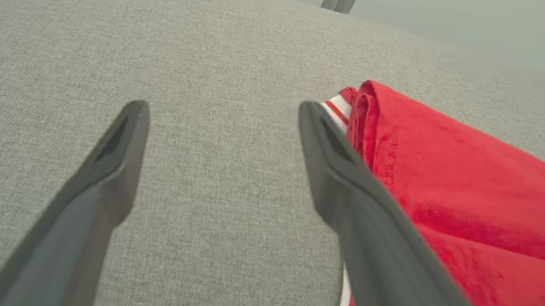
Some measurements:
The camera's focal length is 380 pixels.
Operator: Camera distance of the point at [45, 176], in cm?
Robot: 18.7 cm.
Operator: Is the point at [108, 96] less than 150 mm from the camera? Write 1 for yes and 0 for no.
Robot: 0
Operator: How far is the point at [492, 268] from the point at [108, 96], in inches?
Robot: Just about 9.3 in.
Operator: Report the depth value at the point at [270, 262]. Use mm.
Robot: It's roughly 206 mm from the lens.
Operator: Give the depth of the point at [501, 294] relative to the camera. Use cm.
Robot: I'd say 20.3 cm.
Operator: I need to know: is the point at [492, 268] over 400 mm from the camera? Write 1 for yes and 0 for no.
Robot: 0
